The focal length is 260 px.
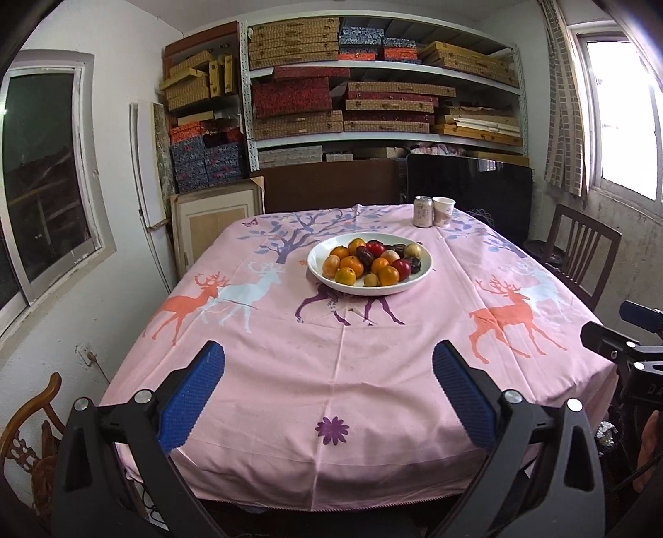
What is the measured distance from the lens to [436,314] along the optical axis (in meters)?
0.387

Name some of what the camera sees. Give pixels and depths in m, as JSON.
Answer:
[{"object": "white plate", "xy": [422, 273], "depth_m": 0.465}, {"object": "counter", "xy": [331, 373], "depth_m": 0.303}]

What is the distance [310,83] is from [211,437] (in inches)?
59.38

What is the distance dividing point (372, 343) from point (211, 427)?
23.8 centimetres

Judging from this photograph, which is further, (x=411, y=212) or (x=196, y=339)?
(x=411, y=212)

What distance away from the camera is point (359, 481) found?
0.178 m

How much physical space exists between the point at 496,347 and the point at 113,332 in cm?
153.1

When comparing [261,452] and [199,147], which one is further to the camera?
[199,147]

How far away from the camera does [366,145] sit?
4.853ft

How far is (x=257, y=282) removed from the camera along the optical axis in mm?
506

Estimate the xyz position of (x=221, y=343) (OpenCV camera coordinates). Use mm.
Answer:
(-159, 107, 349)

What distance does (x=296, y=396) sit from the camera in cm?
26.6

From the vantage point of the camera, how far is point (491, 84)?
1131mm

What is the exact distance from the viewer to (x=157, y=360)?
0.305 m

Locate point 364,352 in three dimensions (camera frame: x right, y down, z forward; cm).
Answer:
(4.9, 10.8, 33.1)

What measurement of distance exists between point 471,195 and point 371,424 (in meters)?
1.537

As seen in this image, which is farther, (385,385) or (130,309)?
(130,309)

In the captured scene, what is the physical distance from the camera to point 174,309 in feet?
1.386
